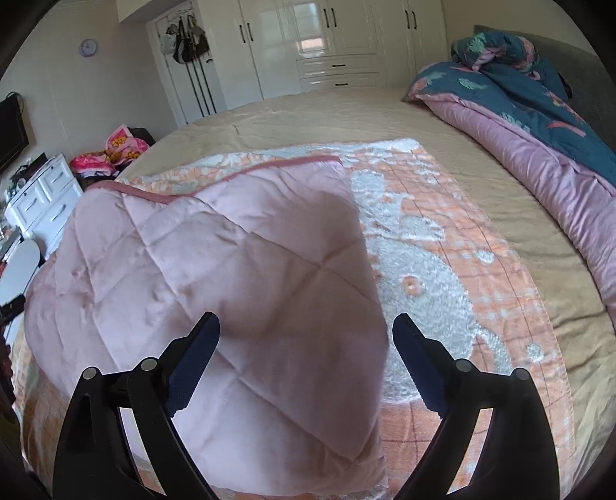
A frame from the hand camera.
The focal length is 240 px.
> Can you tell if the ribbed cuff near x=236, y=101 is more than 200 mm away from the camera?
I don't see a ribbed cuff.
> Which lies at a shorter distance from the camera: the orange-and-white fleecy blanket near x=443, y=277 or the spot at x=230, y=89? Answer in a sentence.
For the orange-and-white fleecy blanket near x=443, y=277 versus the spot at x=230, y=89, closer to the camera is the orange-and-white fleecy blanket near x=443, y=277.
> Give a pixel on a pale pink quilted cover, and its distance along the optical axis in millimeters.
x=216, y=269, 169 mm
> how far away is the spot at x=268, y=136 from the camera in this shot
Answer in a sentence.
The photo places the spot at x=268, y=136 at a depth of 654 mm.
> Is there a beige-sheeted bed in this image?
Yes.
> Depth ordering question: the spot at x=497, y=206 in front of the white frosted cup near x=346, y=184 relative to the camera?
There isn't a white frosted cup in this view.
